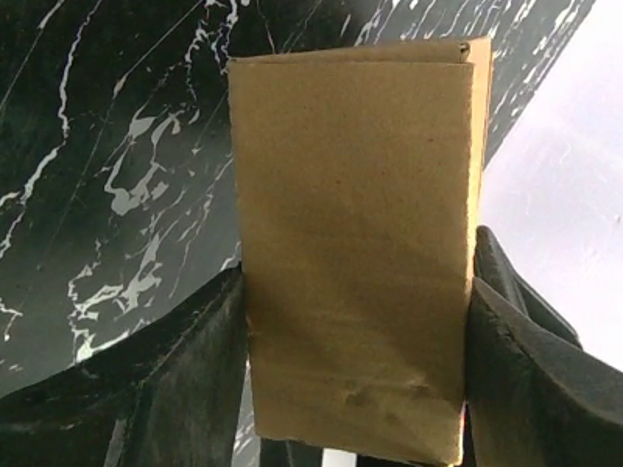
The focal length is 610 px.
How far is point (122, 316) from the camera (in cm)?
25.2
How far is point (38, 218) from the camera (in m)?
0.18
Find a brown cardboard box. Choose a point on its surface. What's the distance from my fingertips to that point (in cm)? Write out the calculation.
Where the fingertips would meet: at (353, 285), depth ≈ 14.9 cm
Brown cardboard box: at (360, 142), depth ≈ 12.1 cm
Forward = object depth - fingertip depth = 12.1 - 14.9 = -2.8 cm
Right of the fingertips ≈ 0.2 cm
Down from the fingertips ≈ -3.2 cm
Straight-line distance = √(forward² + right² + down²) = √((-2.8)² + 0.2² + (-3.2)²) = 4.3 cm
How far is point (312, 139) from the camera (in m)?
0.12
